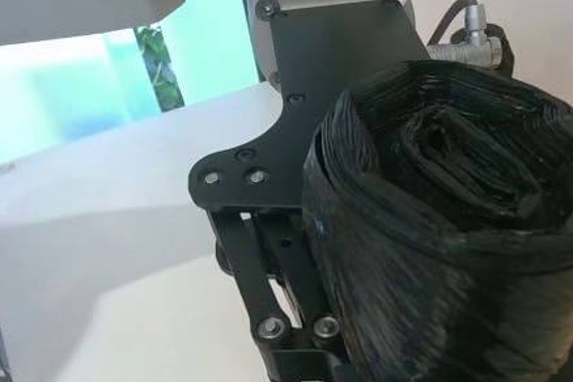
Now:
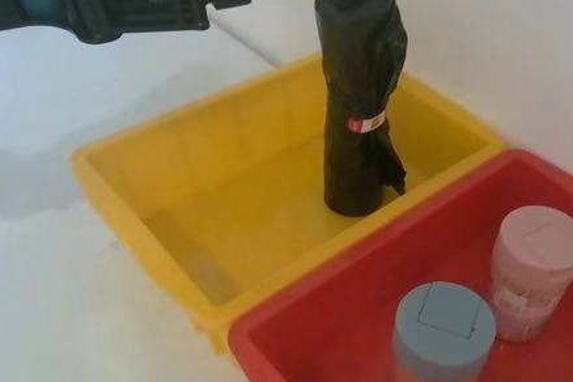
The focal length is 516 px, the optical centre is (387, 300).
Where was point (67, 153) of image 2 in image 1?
hidden
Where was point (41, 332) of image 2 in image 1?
hidden
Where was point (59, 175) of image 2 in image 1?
hidden
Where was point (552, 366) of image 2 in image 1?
out of view
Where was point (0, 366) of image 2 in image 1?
[218, 296]
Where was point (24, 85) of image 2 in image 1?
[221, 135]
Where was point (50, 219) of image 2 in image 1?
hidden
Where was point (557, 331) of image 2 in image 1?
out of view
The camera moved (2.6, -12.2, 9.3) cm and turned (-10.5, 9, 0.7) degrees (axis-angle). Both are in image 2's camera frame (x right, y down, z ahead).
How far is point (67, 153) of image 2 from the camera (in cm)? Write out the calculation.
Same point in image 1: hidden, so can't triangulate
Estimated depth ≈ 42.9 cm
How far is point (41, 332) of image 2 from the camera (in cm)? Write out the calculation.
Same point in image 1: hidden, so can't triangulate
Estimated depth ≈ 33.2 cm
